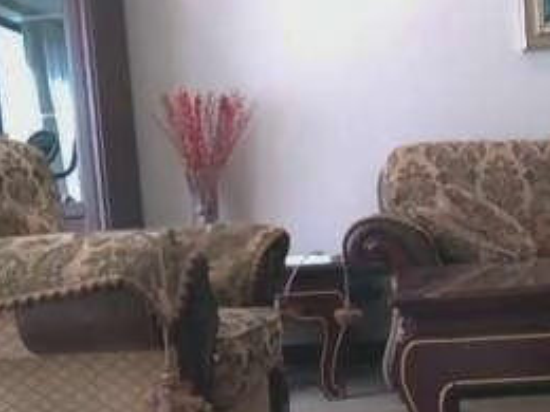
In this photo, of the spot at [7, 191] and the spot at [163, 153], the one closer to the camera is the spot at [7, 191].
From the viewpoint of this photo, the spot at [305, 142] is 390 cm away.
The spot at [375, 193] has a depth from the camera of 384 cm.
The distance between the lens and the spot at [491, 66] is 374 cm.
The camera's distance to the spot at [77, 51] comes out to 365 cm.
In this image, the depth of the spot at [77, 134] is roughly 366 cm.
